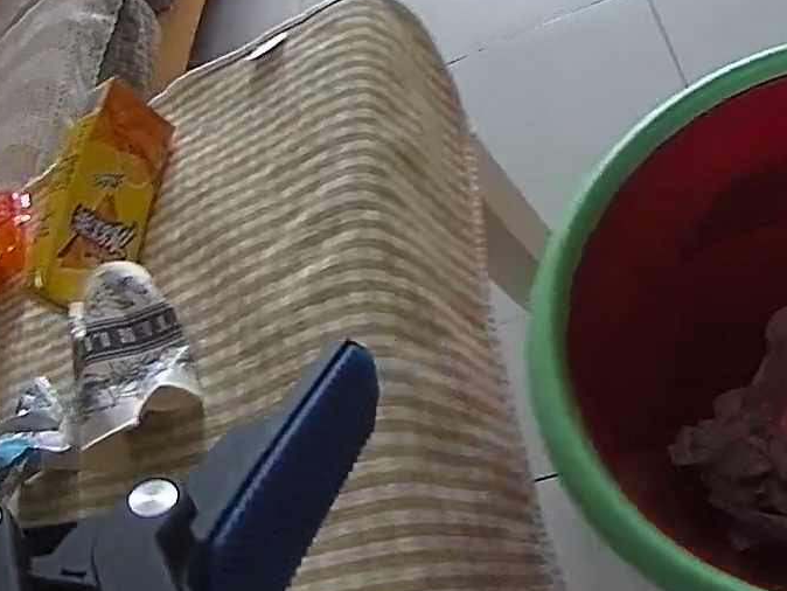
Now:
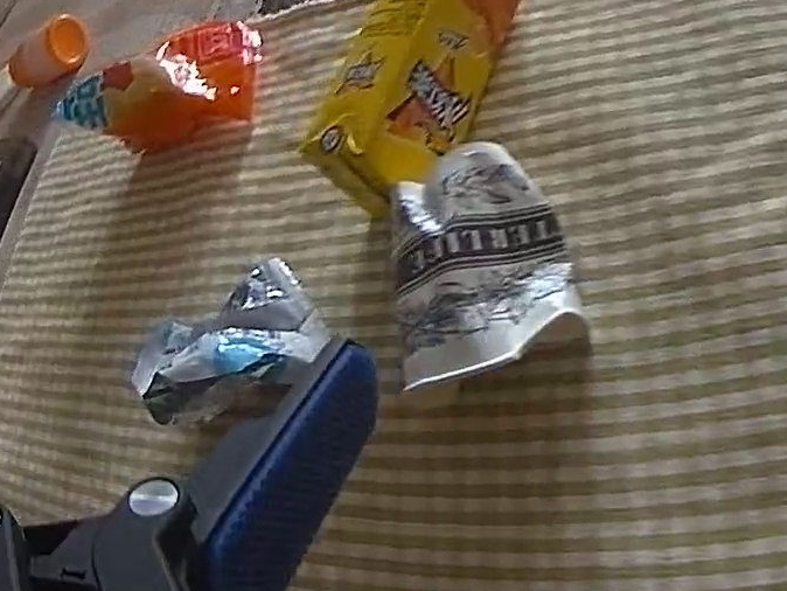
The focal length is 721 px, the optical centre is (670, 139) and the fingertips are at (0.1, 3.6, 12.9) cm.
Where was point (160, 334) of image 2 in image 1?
out of view
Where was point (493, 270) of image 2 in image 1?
[122, 360]
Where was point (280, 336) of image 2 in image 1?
[40, 435]
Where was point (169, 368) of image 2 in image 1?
out of view
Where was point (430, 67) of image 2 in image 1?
[89, 208]
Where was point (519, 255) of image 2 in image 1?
[144, 345]
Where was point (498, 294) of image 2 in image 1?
[126, 378]
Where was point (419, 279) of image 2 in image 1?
[78, 375]
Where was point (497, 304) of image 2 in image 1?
[126, 385]
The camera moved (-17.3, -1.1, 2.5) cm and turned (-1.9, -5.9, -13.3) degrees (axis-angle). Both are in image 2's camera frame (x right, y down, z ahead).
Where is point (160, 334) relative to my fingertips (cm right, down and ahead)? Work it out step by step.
In image 1: out of view, so can't triangulate
Estimated depth ≈ 25.3 cm
Right of the camera ≈ -22.7 cm
Down from the camera ≈ 8.7 cm
From the fingertips = (right, down, depth) − fingertips = (-22.7, 8.7, 25.3) − (0.1, 3.6, 12.9) = (-22.8, 5.1, 12.4) cm
Would closing now pinch that exact spot? no
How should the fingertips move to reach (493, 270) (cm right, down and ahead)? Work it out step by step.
In image 1: (122, 360)
Lens distortion: too large to triangulate
Estimated depth ≈ 24.3 cm
Right of the camera ≈ -6.2 cm
Down from the camera ≈ 4.6 cm
From the fingertips = (right, down, depth) − fingertips = (-6.2, 4.6, 24.3) − (0.1, 3.6, 12.9) = (-6.3, 1.0, 11.4) cm
Would closing now pinch that exact spot? no
